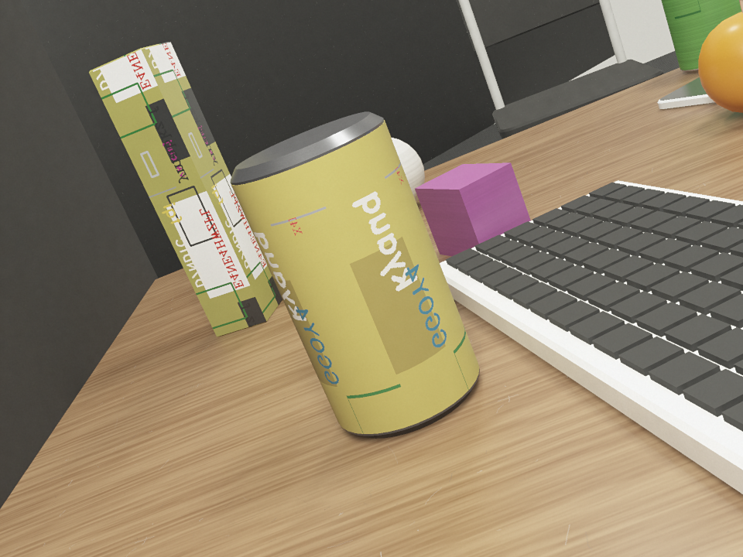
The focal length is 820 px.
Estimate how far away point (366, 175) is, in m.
0.305
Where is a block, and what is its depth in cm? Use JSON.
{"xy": [471, 205], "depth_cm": 48.6}
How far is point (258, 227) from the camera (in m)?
0.318
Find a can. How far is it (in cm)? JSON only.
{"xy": [359, 275], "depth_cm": 31.0}
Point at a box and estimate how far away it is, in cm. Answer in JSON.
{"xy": [188, 186], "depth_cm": 52.7}
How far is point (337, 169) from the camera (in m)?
0.300
